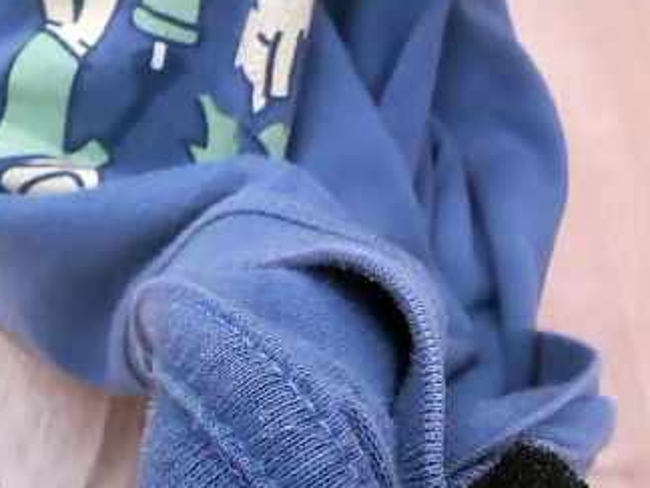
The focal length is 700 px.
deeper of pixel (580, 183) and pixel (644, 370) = Pixel (580, 183).
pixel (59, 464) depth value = 33cm.
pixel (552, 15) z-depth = 55cm.
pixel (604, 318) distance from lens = 40cm.
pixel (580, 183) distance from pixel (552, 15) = 18cm.
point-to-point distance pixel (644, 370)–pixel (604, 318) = 4cm.
